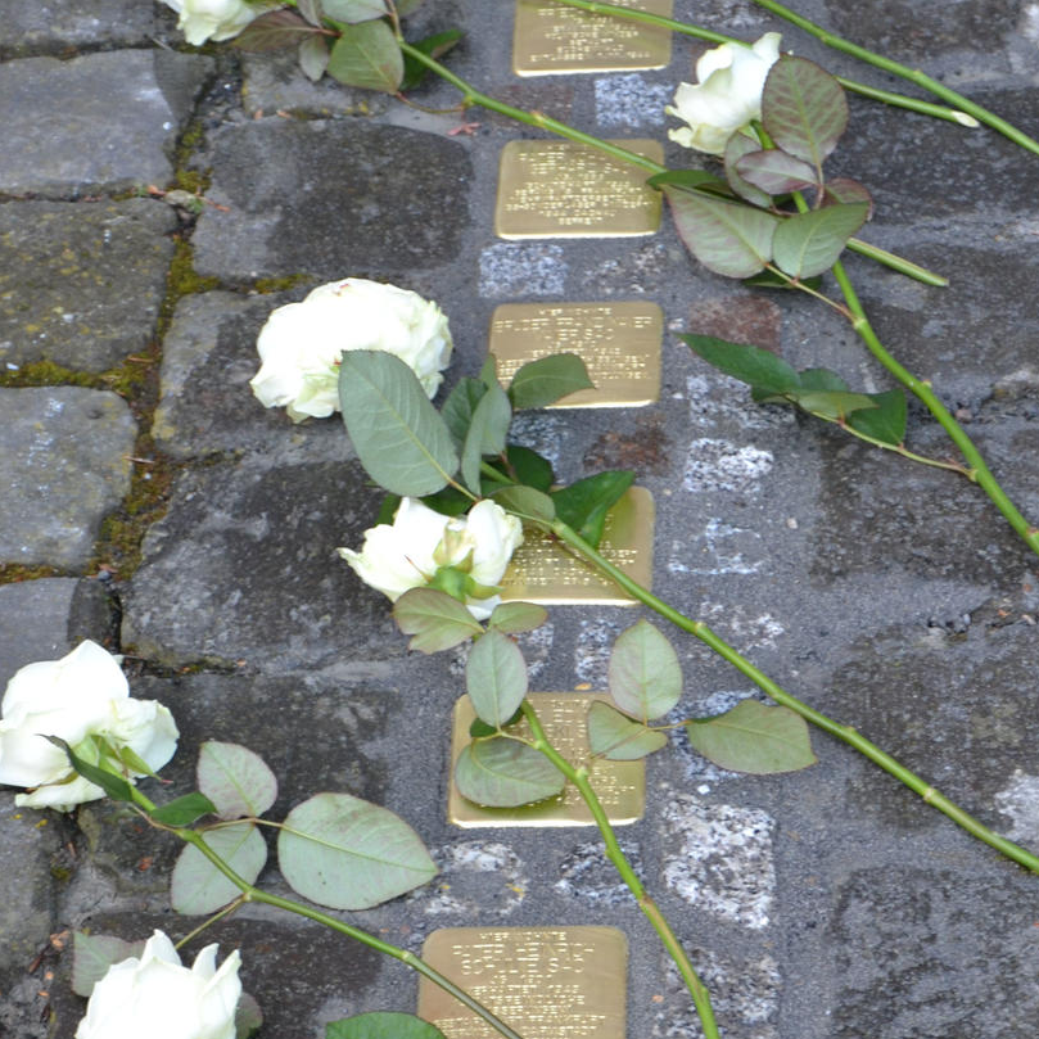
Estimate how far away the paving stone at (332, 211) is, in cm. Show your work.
Edges: (198, 218), (467, 218)
Actual size ≈ 31.9 cm
Size in the image = 467 − 198 = 269 px
Focal length ≈ 1870 px
Depth = focal length × actual size ÷ size in the image = 1870 × 31.9 ÷ 269 = 221.8 cm
